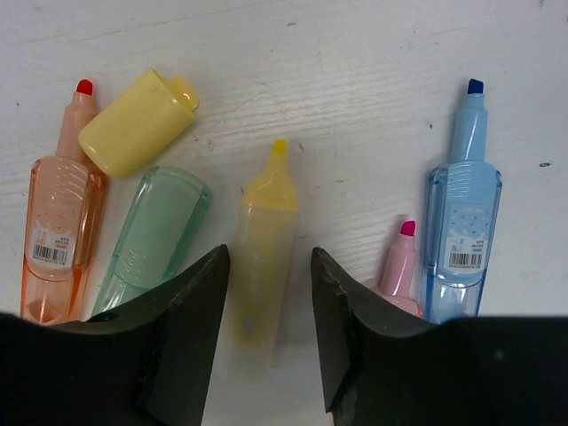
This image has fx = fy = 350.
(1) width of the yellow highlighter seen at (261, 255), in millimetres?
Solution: ~24 mm
